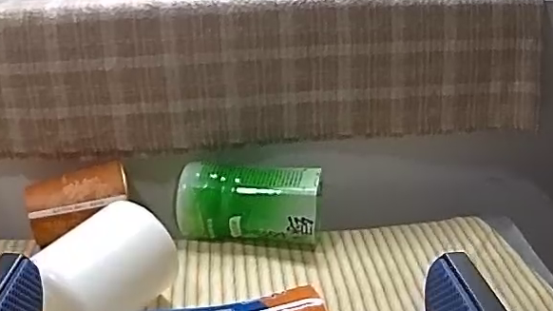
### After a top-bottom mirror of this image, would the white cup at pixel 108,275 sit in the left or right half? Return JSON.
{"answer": "left"}

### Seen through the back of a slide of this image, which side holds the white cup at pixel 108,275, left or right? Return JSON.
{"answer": "right"}

